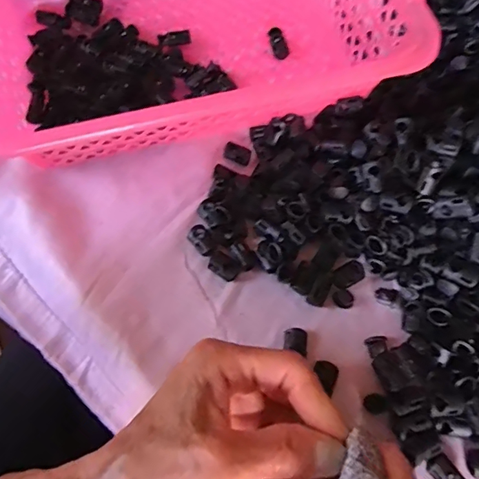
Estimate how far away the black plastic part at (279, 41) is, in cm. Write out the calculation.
Endpoints: (273, 27), (283, 60)
Real span ≈ 2.8 cm
Span in pixels = √((283 − 273)² + (60 − 27)²) = 34 px
Focal length ≈ 460 px
Depth = focal length × real span / span in pixels = 460 × 2.8 / 34 = 37.9 cm
